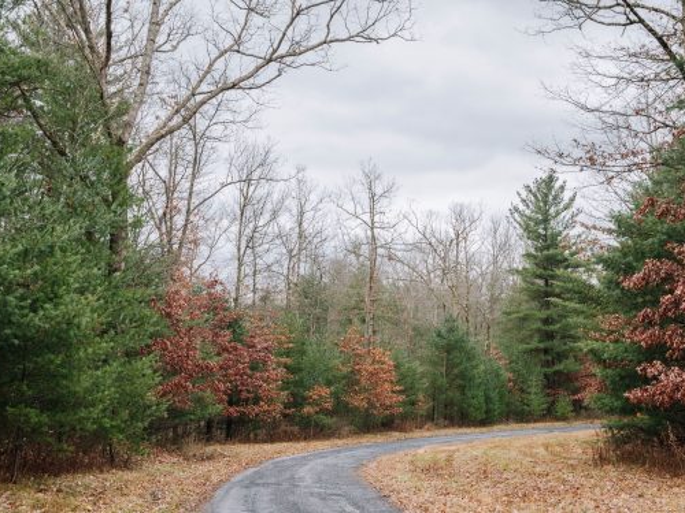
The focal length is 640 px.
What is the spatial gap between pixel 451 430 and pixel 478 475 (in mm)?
21636

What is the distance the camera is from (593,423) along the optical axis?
3603 cm

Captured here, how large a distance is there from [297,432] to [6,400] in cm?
2279

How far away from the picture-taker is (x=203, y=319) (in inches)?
846

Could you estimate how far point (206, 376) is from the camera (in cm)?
2420

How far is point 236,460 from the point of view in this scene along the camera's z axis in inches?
809

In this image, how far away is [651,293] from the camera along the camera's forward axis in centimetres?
1543

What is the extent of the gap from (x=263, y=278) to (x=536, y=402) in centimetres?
1993

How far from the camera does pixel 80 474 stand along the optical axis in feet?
45.7

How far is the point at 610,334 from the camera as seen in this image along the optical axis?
16918 millimetres

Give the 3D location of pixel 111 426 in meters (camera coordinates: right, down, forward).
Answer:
(-4.61, 3.41, 13.24)

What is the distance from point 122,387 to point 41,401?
2.54m

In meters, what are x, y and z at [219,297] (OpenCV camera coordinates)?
(-5.03, 1.70, 26.93)

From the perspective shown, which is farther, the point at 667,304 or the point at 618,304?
the point at 618,304

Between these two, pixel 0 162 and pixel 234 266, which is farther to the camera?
pixel 234 266

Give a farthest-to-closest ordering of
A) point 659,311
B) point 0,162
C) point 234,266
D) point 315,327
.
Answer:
point 315,327 > point 234,266 > point 659,311 > point 0,162

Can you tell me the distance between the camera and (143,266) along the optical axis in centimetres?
1697

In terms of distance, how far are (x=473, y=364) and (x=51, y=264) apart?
32327 mm

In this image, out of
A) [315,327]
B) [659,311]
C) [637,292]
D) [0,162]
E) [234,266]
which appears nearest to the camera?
[0,162]

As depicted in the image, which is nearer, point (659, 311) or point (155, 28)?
point (659, 311)

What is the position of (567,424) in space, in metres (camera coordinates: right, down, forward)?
(13.59, 10.17, 37.67)

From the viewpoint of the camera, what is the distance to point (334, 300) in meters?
50.6

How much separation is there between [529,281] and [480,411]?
379 inches
